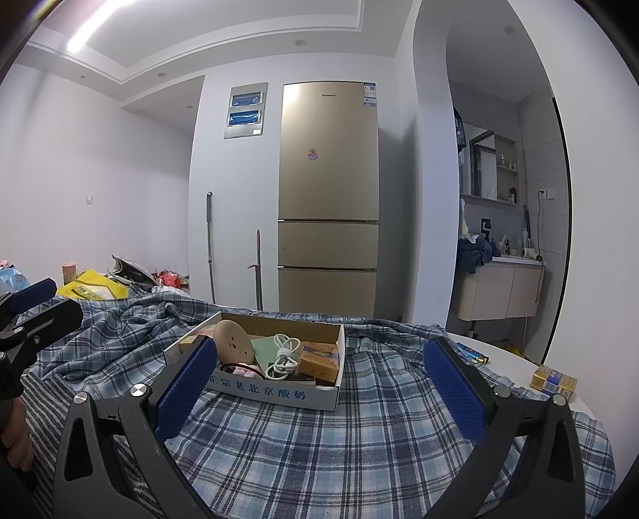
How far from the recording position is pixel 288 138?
46.28 inches

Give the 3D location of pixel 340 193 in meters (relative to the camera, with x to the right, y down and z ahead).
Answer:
(0.112, -0.370, 1.206)

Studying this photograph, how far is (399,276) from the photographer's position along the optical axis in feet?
5.524

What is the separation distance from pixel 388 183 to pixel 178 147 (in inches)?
125.78

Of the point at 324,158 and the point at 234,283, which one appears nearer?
the point at 324,158

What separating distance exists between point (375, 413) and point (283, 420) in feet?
0.357

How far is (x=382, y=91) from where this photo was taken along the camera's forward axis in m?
1.536

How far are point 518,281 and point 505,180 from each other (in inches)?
34.64

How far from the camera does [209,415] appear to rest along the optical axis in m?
0.226

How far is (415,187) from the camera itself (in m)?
1.343

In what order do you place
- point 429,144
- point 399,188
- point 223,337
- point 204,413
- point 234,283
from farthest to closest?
1. point 234,283
2. point 399,188
3. point 429,144
4. point 223,337
5. point 204,413

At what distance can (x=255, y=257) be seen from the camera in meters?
1.813

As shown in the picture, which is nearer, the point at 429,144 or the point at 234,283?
the point at 429,144

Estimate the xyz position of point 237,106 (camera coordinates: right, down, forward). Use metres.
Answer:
(-0.661, -1.315, 1.627)

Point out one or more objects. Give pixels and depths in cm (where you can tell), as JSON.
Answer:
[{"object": "bare white table", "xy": [507, 359], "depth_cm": 33.1}, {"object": "shallow cardboard box", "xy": [280, 393], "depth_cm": 25.6}, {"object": "coiled white cable", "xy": [284, 357]}, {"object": "small yellow pack", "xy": [553, 381]}, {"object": "blue plaid cloth", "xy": [320, 451], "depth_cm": 19.3}, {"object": "lighter", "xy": [471, 353], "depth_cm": 35.7}]

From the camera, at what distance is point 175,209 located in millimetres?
3164

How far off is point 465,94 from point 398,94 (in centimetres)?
66.1

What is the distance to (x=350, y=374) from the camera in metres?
0.339
